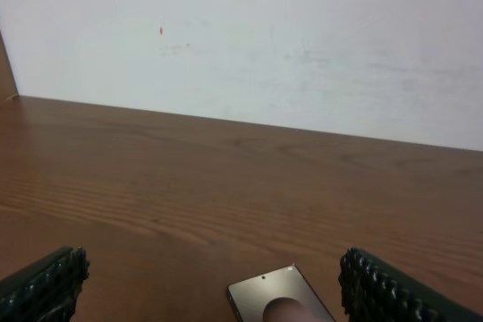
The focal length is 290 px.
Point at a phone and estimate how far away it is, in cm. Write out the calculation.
Location: (275, 296)
Opposite edges: (227, 293), (315, 293)
Span in the image = 315 - 227 = 88 px
Physical span ~ 8.2 cm
Distance = focal length * physical span / span in the image = 290 * 8.2 / 88 = 27.0 cm
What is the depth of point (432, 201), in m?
0.426
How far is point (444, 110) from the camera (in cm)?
55.9
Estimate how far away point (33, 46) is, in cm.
60.4
